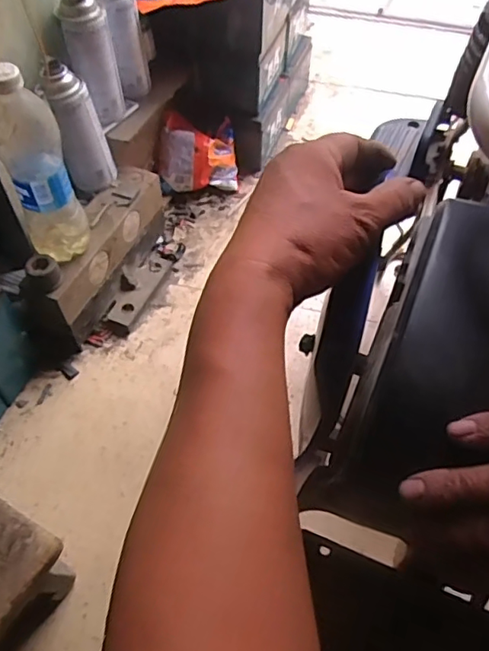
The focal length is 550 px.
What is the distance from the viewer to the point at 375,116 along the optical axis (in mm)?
1087

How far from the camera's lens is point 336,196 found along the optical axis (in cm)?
30.5

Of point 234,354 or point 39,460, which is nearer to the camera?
point 234,354

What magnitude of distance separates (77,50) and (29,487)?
1.678 ft

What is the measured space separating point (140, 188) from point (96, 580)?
477mm

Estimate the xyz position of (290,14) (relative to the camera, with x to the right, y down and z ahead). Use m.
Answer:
(0.077, -0.523, 0.916)

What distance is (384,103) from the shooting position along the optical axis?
43.26 inches

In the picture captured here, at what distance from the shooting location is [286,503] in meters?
0.22

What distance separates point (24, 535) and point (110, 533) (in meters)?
0.14

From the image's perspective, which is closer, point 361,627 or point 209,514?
point 209,514

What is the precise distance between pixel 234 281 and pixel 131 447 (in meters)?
0.44

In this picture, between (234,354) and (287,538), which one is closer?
(287,538)

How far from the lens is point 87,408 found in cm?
68.7

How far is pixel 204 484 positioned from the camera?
216mm

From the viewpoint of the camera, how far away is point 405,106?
109.9 centimetres

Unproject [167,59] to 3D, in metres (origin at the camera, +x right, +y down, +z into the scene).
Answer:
(-0.116, -0.401, 0.826)

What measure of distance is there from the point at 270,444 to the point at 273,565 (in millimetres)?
47

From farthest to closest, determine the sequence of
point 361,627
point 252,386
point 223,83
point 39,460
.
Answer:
point 223,83, point 39,460, point 361,627, point 252,386

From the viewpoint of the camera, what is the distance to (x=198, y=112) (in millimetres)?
886

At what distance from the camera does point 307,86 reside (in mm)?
1104

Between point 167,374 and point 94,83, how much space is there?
37.5 cm

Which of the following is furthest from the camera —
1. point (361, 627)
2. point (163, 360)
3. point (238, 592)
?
point (163, 360)

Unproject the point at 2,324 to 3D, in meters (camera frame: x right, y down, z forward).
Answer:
(-0.302, -0.001, 0.693)
